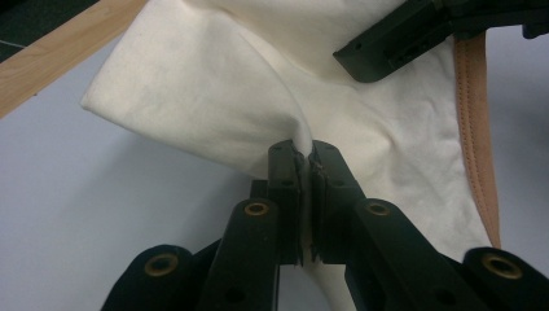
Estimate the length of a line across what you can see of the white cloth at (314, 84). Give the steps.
Real size: about 15.4 cm
Edge pixels: (140, 15), (459, 142)
Size in pixels = sqrt((459 - 140)^2 + (142 - 15)^2) = 343 px
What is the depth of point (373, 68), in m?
0.107
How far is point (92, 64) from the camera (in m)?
0.276
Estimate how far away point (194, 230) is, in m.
0.201
